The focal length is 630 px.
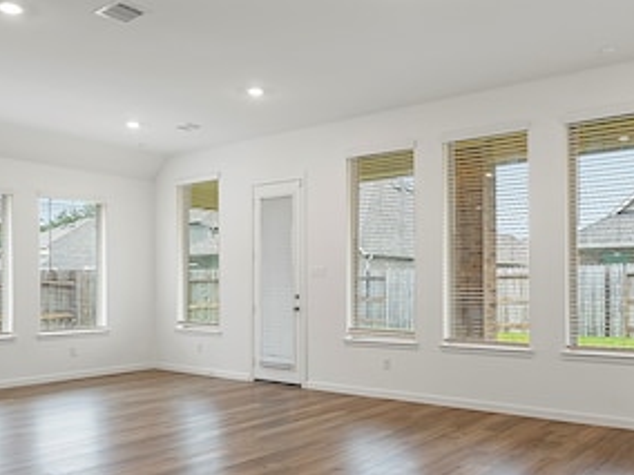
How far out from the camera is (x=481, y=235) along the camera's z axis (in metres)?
5.83

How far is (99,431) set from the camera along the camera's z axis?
5049 mm

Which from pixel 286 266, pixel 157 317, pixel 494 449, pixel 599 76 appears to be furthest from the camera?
pixel 157 317

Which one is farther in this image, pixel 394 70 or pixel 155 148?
pixel 155 148

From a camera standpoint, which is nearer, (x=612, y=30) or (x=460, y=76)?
(x=612, y=30)

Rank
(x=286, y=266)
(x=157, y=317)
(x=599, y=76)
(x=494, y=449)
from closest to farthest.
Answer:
1. (x=494, y=449)
2. (x=599, y=76)
3. (x=286, y=266)
4. (x=157, y=317)

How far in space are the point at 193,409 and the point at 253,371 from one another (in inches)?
72.9

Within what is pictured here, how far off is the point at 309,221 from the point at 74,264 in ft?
10.8

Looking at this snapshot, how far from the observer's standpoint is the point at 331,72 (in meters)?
5.43

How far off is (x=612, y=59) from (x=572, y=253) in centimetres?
158

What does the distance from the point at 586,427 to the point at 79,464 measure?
3795 millimetres

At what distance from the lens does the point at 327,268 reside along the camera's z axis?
23.0 ft

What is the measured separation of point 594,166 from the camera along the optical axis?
17.0 ft

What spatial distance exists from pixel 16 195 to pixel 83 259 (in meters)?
1.15

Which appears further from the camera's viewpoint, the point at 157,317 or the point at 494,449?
the point at 157,317

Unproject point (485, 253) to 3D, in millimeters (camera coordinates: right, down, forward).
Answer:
(1603, 163, 5790)

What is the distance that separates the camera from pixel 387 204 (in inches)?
259

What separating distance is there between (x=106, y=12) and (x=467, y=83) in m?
3.00

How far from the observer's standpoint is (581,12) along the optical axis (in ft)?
13.5

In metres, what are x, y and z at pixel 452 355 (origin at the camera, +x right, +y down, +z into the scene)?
(1.31, 1.15, 5.85)

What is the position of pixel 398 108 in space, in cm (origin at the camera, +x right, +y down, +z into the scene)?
(86, -129, 647)

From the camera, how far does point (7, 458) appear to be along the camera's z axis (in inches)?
170

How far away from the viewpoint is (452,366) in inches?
229
